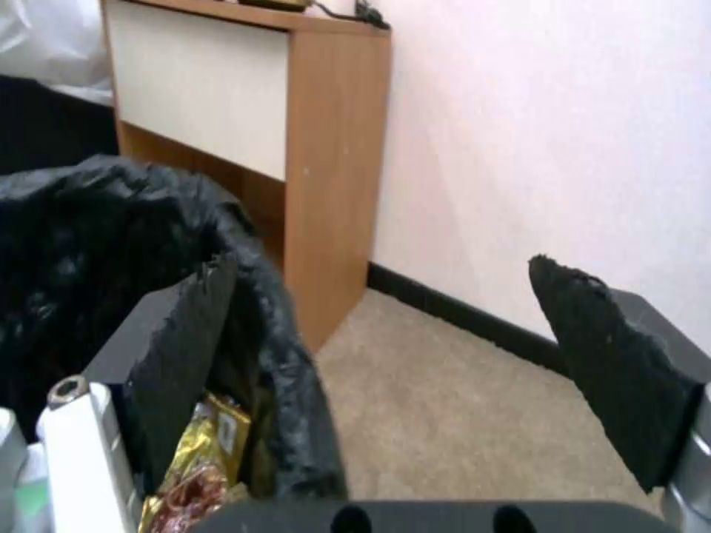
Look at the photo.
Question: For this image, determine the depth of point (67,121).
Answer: 67 centimetres.

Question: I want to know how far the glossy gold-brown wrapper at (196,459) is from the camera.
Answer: 36 centimetres.

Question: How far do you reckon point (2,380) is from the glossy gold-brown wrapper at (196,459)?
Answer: 17 centimetres.

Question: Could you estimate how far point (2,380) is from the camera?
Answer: 23 centimetres.

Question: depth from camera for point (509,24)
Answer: 63 centimetres.

